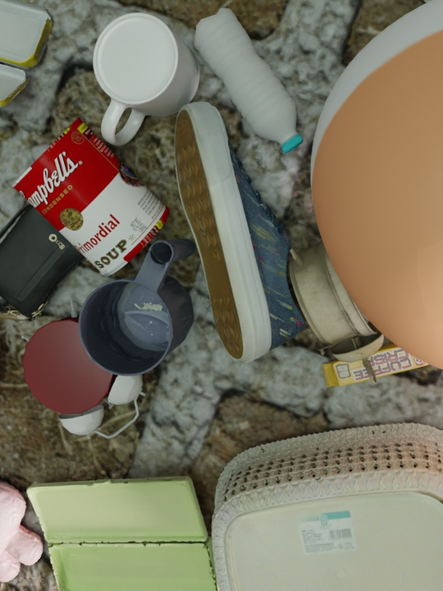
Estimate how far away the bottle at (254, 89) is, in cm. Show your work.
Edges: (206, 17), (294, 148)
Physical size across the view: about 14.0 cm
Size in the image = sqrt((294 - 206)^2 + (148 - 17)^2) = 158 px
Focal length: about 750 px
Depth = focal length * physical size / size in the image = 750 * 14.0 / 158 = 66.5 cm
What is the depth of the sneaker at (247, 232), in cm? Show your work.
Edges: (198, 102), (267, 352)
Physical size across the view: about 23.1 cm
Size in the image = sqrt((267 - 198)^2 + (352 - 102)^2) = 259 px
Depth = focal length * physical size / size in the image = 750 * 23.1 / 259 = 66.9 cm
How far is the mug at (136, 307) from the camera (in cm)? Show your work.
Edges: (80, 339), (195, 246)
Physical size across the view: about 13.4 cm
Size in the image = sqrt((195 - 80)^2 + (339 - 246)^2) = 148 px
Depth = focal length * physical size / size in the image = 750 * 13.4 / 148 = 67.9 cm
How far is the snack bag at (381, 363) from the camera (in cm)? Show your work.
Edges: (326, 385), (422, 361)
Physical size across the view: about 9.0 cm
Size in the image = sqrt((422 - 326)^2 + (385 - 361)^2) = 99 px
Depth = focal length * physical size / size in the image = 750 * 9.0 / 99 = 68.2 cm
